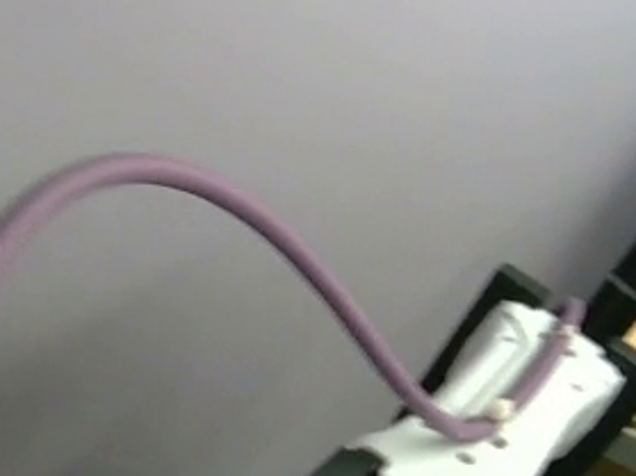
Prompt: Work out how far the surface at (452, 342) is from the camera's viewpoint.
Response: 438mm

Prompt: Report the point-to-point distance between the surface at (185, 456) and the surface at (233, 424).
Response: 51mm

Prompt: Work out how far the surface at (618, 290) is from the camera's viewpoint.
Response: 728mm

Prompt: How far is the surface at (406, 454) to the surface at (381, 404)?
Response: 473mm

Prompt: Say whether the surface at (406, 454) is located less than 130mm from the camera that shot this.
Response: no

Prompt: The surface at (345, 392) to the surface at (452, 342), how far?
Response: 323mm

Prompt: The surface at (381, 404): less than 1000mm from camera?
Response: yes

